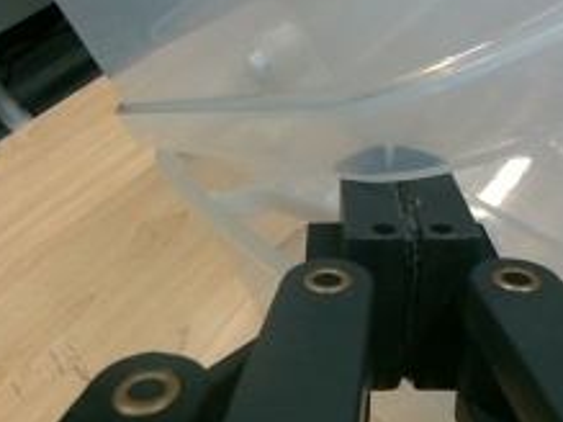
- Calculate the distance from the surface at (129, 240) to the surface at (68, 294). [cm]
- 4.2 centimeters
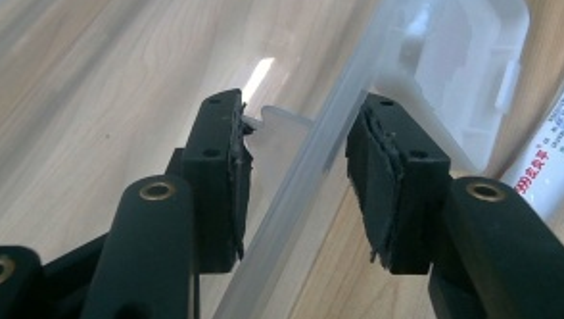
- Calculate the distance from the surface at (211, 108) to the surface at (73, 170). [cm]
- 12.9 centimeters
